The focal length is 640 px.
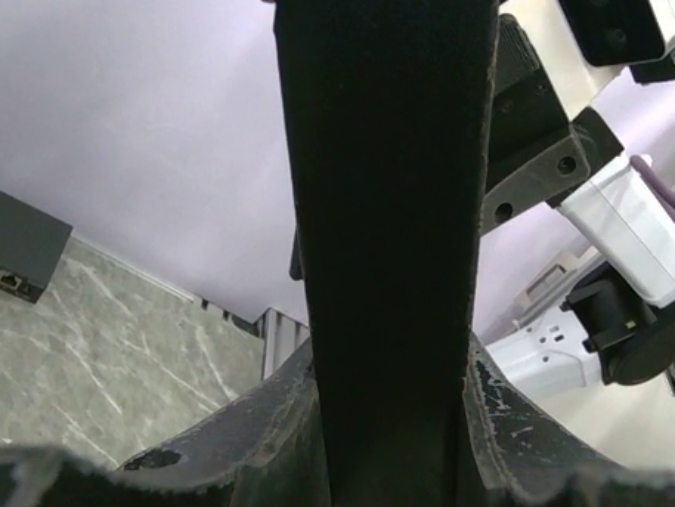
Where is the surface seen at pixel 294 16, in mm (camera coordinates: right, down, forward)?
(-4, -26, 72)

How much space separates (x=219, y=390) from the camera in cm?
69.5

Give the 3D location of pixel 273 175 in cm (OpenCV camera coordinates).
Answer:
(-6.9, -8.9, 75.0)

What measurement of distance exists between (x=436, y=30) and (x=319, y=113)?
17mm

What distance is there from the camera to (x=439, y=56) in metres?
0.072

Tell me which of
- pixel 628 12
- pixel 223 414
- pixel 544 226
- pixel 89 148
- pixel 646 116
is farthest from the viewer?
pixel 544 226

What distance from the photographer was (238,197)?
0.763m

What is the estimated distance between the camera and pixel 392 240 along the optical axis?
8.5cm

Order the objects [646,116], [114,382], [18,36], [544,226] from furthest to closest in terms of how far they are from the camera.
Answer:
1. [544,226]
2. [646,116]
3. [18,36]
4. [114,382]

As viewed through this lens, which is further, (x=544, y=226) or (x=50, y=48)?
(x=544, y=226)

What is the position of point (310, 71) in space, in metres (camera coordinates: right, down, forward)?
(-0.003, -0.021, 0.074)

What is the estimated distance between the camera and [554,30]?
0.250m

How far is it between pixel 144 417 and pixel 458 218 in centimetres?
58.0

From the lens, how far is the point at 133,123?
711mm

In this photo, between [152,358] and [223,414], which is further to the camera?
[152,358]

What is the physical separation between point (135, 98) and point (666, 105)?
0.630 meters

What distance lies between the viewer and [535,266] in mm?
871

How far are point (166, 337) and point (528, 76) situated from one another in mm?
548

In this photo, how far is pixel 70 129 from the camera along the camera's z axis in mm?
712

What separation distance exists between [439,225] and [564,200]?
0.348 meters

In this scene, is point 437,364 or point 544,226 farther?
point 544,226

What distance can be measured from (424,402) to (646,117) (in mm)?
795

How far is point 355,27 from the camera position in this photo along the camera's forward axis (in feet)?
0.233
